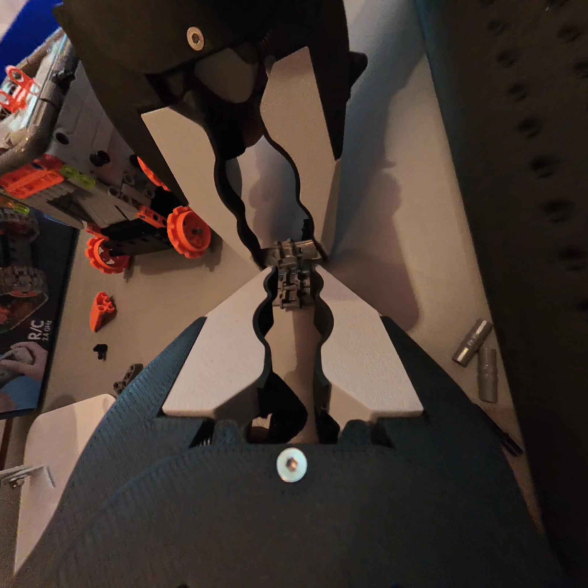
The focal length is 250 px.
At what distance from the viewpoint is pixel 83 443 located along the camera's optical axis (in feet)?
0.765

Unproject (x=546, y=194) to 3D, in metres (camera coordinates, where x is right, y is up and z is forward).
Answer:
(0.111, 0.044, 0.108)

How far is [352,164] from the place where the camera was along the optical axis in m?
0.173

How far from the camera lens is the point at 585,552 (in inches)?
3.46

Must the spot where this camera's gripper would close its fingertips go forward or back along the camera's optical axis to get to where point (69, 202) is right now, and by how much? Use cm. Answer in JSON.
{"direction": "forward", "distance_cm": 4.1}

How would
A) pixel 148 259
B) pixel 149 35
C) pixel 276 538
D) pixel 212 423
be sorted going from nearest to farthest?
pixel 276 538 < pixel 212 423 < pixel 149 35 < pixel 148 259

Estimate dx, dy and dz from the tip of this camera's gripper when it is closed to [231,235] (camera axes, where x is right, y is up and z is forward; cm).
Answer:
(-3.7, 1.8, -0.9)

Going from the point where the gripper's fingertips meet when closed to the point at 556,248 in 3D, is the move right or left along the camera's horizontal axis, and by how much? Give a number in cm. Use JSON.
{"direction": "right", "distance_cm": 11.0}

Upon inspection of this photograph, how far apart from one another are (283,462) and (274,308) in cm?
12.9

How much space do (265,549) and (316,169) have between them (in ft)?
0.416

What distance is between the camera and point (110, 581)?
36 mm

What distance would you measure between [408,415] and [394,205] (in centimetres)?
13.2

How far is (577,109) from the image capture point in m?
0.108

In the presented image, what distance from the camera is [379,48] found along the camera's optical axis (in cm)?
18.3

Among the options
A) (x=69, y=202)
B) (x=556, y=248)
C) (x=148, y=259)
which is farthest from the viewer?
(x=148, y=259)

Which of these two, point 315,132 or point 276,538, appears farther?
point 315,132

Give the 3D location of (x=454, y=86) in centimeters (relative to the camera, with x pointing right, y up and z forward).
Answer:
(9.1, 11.8, 14.0)

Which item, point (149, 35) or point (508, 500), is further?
point (149, 35)

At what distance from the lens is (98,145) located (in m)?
0.150

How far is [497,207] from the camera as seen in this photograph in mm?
119

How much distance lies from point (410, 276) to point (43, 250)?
0.394 metres

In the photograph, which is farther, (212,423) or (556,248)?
(556,248)

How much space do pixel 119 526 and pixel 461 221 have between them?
0.176m

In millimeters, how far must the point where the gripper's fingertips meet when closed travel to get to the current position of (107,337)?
227

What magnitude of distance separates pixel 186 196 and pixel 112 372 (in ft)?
0.688

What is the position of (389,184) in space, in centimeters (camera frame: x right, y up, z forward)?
(6.2, 7.1, 16.0)

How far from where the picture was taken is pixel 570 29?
0.115 meters
